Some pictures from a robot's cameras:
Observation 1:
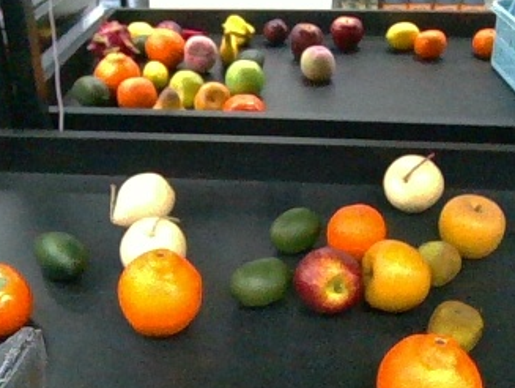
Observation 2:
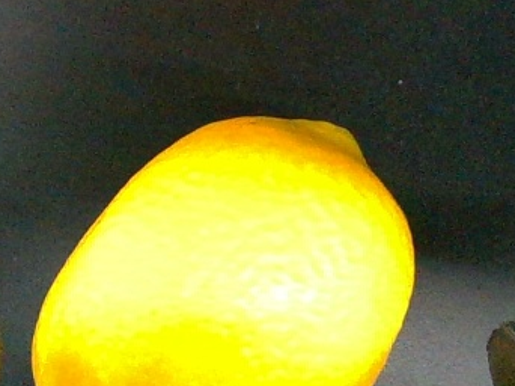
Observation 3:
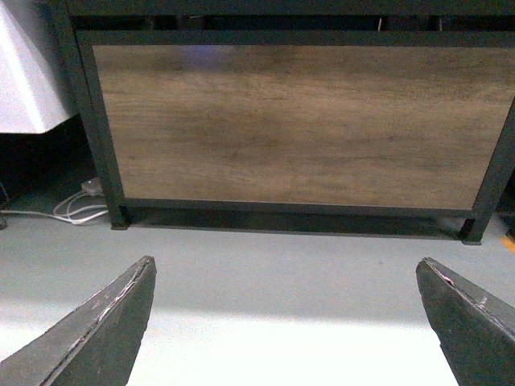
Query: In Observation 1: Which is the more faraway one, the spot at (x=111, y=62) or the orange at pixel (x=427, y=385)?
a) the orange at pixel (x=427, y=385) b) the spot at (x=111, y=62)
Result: b
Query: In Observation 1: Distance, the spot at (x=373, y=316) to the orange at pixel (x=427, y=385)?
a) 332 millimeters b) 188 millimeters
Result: b
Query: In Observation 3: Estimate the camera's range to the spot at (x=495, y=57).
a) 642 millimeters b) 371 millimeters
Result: a
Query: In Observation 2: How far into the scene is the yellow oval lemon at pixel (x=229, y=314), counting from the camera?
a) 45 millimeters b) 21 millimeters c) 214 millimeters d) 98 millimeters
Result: d
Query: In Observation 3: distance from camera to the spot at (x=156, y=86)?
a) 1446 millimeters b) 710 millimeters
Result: b
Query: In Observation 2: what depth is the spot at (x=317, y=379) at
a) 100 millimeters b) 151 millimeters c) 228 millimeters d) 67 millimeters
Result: a
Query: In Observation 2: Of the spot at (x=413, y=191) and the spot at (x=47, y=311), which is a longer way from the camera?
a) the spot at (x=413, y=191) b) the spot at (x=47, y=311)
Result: a
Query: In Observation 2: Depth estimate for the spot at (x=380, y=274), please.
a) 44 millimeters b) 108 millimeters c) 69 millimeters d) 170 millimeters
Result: b
